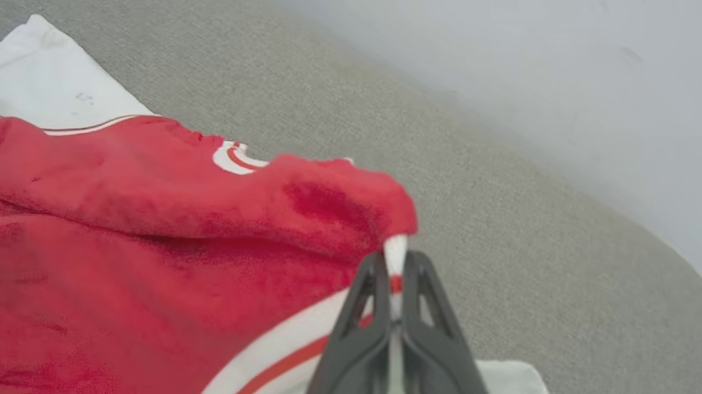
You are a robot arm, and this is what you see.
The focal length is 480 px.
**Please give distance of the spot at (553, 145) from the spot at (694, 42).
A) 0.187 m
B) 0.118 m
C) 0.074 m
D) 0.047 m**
A) 0.187 m

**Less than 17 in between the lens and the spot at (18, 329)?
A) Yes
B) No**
A) Yes

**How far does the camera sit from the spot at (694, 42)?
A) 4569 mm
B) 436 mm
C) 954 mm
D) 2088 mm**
B) 436 mm

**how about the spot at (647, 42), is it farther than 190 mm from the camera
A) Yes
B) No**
A) Yes

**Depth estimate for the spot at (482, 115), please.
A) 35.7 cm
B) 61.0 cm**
B) 61.0 cm

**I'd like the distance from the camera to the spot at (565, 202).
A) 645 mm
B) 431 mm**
B) 431 mm

